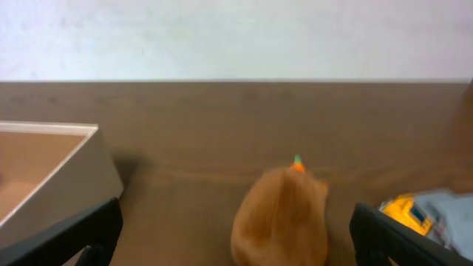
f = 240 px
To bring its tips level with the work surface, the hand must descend 0.163 m.
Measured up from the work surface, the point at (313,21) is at 0.139 m.
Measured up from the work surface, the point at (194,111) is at 0.000 m.
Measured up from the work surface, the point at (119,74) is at 0.017 m.
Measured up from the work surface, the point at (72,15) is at 0.157 m.
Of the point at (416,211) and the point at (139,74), the point at (139,74) is lower.
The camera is 0.246 m above the work surface.
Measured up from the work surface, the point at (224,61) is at 0.050 m.
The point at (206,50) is 0.076 m above the work surface.
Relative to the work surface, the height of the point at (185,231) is 0.000 m.
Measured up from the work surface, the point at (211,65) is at 0.041 m.
